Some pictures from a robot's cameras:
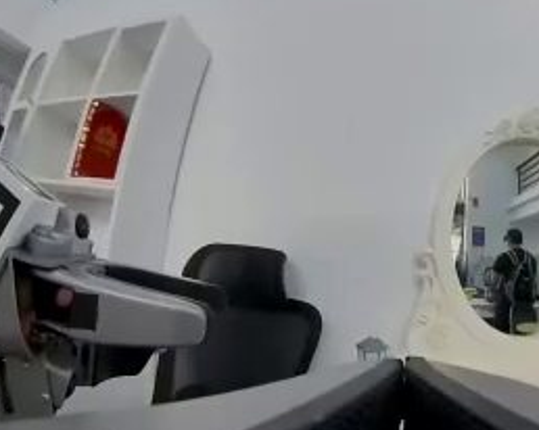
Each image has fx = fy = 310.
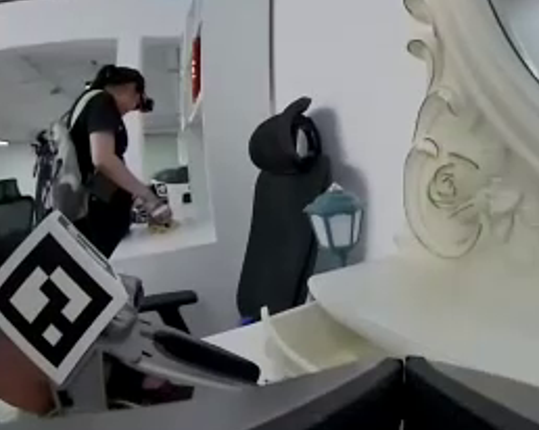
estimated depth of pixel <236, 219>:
1194 mm.
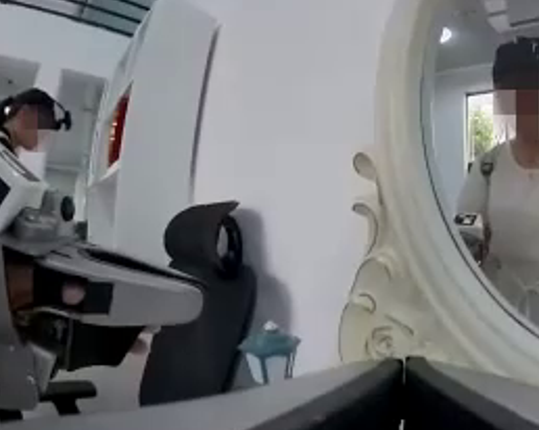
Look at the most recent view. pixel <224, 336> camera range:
657 mm.
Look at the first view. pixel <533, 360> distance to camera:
583 mm.
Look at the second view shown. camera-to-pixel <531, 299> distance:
198 mm.
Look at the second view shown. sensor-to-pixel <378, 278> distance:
326 mm.
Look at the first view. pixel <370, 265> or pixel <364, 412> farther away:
Pixel <370, 265>.
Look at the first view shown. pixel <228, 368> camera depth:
901 mm.
